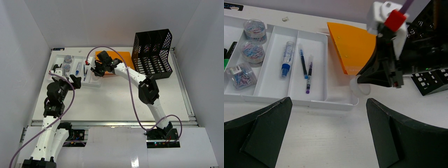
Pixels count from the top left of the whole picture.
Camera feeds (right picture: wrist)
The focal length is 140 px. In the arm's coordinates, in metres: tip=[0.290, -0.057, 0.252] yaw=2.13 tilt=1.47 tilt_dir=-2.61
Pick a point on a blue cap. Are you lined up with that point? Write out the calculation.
Blue cap: pixel (285, 66)
Spot straight below the gripper: (305, 142)
Offset right in the image ≈ -0.085 m
Offset up in the image ≈ 0.195 m
Image right, in the arm's axes = (cos(yaw), sin(yaw)) = (cos(2.13), sin(2.13)) = (-0.531, 0.848)
Image up, in the arm's axes = (-sin(yaw), cos(yaw)) = (-0.848, -0.531)
Move = offset right × image right + offset up × image up = -0.085 × (-0.531, 0.848) + 0.195 × (-0.848, -0.531) = (-0.120, -0.176) m
Target = tip + move = (0.290, -0.057) + (-0.120, -0.176) = (0.170, -0.233) m
Length of the move = √((-0.120)² + (-0.176)²) = 0.213 m
Lined up (within 0.02 m)? 0.213 ≥ 0.02, so no
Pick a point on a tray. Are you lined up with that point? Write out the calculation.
Tray: pixel (318, 103)
Spot straight below the gripper: (305, 142)
Offset right in the image ≈ 0.019 m
Offset up in the image ≈ 0.092 m
Image right, in the arm's axes = (cos(yaw), sin(yaw)) = (cos(2.13), sin(2.13)) = (-0.531, 0.848)
Image up, in the arm's axes = (-sin(yaw), cos(yaw)) = (-0.848, -0.531)
Move = offset right × image right + offset up × image up = 0.019 × (-0.531, 0.848) + 0.092 × (-0.848, -0.531) = (-0.088, -0.033) m
Target = tip + move = (0.290, -0.057) + (-0.088, -0.033) = (0.202, -0.090) m
Length of the move = √((-0.088)² + (-0.033)²) = 0.094 m
Lined up (within 0.02 m)? 0.094 ≥ 0.02, so no
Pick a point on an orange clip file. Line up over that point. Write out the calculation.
Orange clip file: pixel (353, 47)
Spot straight below the gripper: (305, 142)
Offset right in the image ≈ 0.124 m
Offset up in the image ≈ 0.308 m
Image right, in the arm's axes = (cos(yaw), sin(yaw)) = (cos(2.13), sin(2.13)) = (-0.531, 0.848)
Image up, in the arm's axes = (-sin(yaw), cos(yaw)) = (-0.848, -0.531)
Move = offset right × image right + offset up × image up = 0.124 × (-0.531, 0.848) + 0.308 × (-0.848, -0.531) = (-0.327, -0.058) m
Target = tip + move = (0.290, -0.057) + (-0.327, -0.058) = (-0.037, -0.115) m
Length of the move = √((-0.327)² + (-0.058)²) = 0.332 m
Lined up before the move (within 0.02 m)? 0.332 ≥ 0.02, so no
